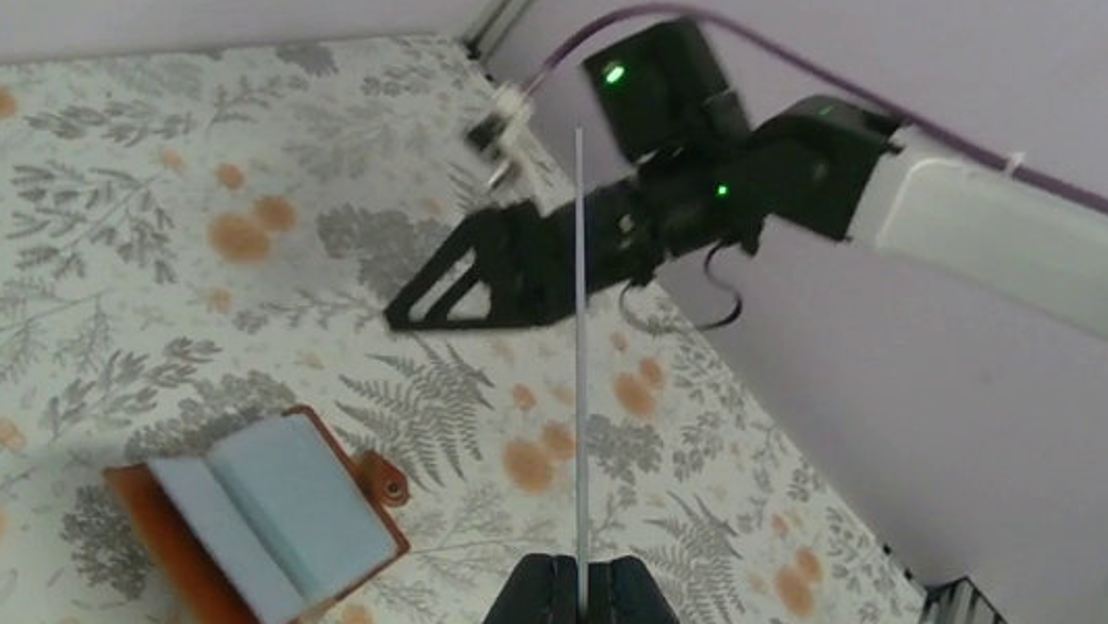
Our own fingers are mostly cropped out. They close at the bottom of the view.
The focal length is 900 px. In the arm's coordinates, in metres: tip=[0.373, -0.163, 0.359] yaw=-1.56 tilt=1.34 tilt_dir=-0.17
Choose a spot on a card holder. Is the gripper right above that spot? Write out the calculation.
Card holder: pixel (321, 494)
Going straight down, the gripper lands: below the picture
Gap right in the picture ≈ 0.074 m
Gap up in the picture ≈ 0.235 m
Picture right, in the arm's axes = (cos(yaw), sin(yaw)) = (cos(-1.56), sin(-1.56)) = (0.011, -1.000)
Picture up, in the arm's axes = (-sin(yaw), cos(yaw)) = (1.000, 0.011)
Move = gap right * picture right + gap up * picture up = 0.074 * (0.011, -1.000) + 0.235 * (1.000, 0.011) = (0.236, -0.071) m
Target = tip + move = (0.373, -0.163) + (0.236, -0.071) = (0.609, -0.234) m
Distance to move = sqrt(0.236^2 + (-0.071)^2) = 0.246 m
Lined up (within 0.02 m)? 0.246 >= 0.02, so no
